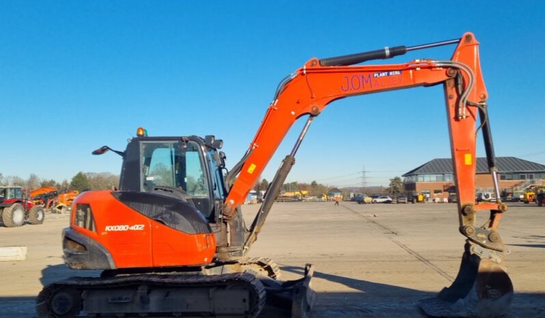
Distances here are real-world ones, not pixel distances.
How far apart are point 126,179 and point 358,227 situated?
18778mm

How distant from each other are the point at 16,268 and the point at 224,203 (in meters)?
8.72

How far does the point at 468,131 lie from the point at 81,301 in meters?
6.06

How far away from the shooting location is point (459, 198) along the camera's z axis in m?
6.00

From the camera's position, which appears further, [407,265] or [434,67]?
[407,265]

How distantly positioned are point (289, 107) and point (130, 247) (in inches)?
119

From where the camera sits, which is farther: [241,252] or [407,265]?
[407,265]

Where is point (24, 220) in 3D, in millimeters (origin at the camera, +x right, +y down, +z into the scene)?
(-17331, 4327, 29172)

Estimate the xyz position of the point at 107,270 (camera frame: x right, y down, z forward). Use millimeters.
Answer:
(-2373, 1607, 5996)

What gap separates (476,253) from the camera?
5.83 metres

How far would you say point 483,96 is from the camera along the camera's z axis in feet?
19.7

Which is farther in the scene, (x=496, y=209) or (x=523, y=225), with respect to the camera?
(x=523, y=225)

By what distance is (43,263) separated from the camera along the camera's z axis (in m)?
12.4

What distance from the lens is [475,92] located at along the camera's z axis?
19.7 feet

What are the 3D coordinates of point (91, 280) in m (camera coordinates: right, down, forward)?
(-2.48, 1.67, 5.71)

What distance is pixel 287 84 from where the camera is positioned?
639 centimetres

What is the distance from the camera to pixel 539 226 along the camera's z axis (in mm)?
21406

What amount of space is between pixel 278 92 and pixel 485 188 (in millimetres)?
43569

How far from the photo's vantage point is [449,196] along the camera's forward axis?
69.4m

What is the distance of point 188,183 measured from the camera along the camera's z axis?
6.16 m

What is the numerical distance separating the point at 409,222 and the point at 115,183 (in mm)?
21105

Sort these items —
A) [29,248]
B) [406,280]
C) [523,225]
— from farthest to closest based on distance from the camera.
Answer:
[523,225], [29,248], [406,280]

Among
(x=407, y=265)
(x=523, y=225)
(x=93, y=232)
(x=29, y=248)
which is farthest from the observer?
(x=523, y=225)
